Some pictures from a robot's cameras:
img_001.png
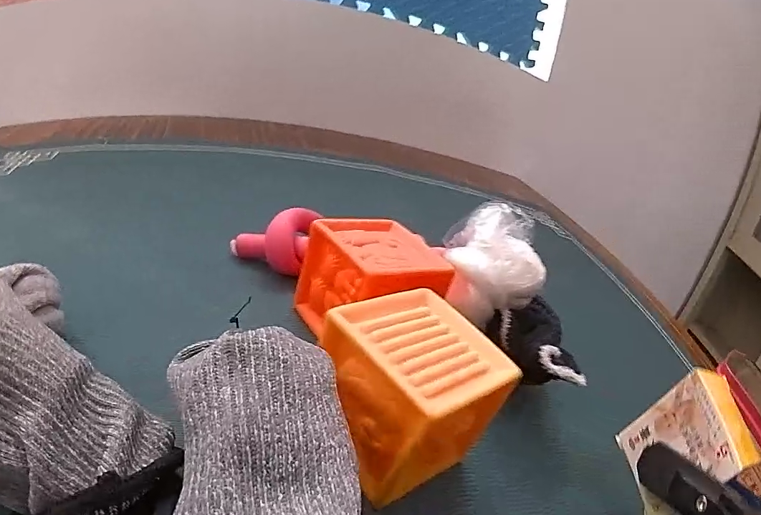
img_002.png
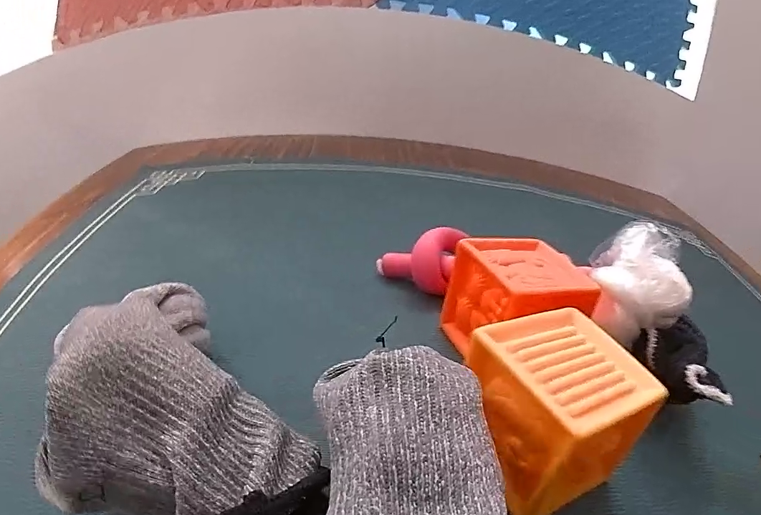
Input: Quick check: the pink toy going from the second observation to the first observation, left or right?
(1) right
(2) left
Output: (2) left
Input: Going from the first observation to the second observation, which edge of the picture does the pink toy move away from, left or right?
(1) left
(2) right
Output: (1) left
